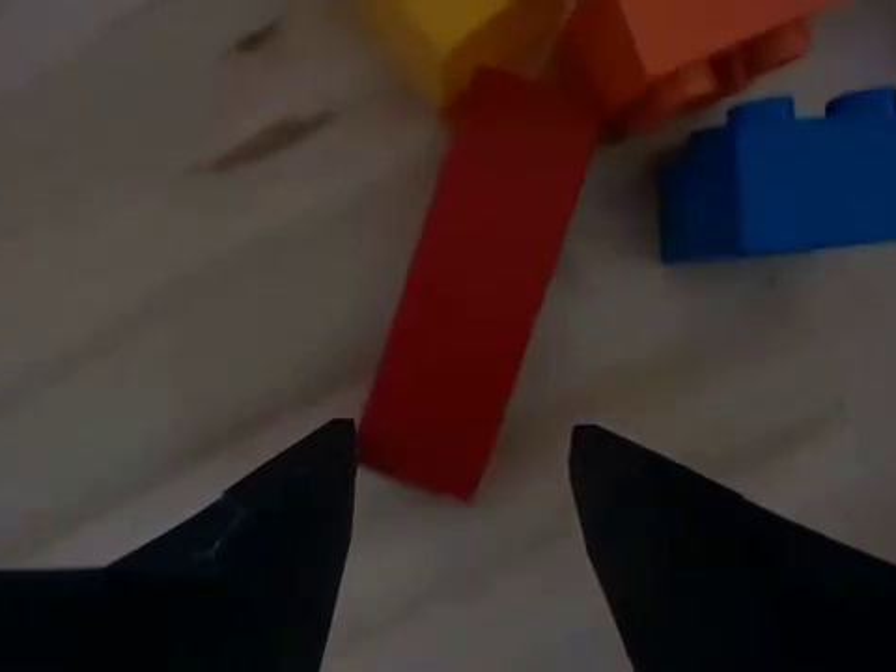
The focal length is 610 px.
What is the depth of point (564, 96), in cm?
10.6
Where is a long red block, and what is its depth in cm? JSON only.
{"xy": [525, 133], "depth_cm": 10.7}
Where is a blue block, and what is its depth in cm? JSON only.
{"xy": [783, 183], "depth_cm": 9.2}
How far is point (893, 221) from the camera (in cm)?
9.1
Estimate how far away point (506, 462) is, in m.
0.13
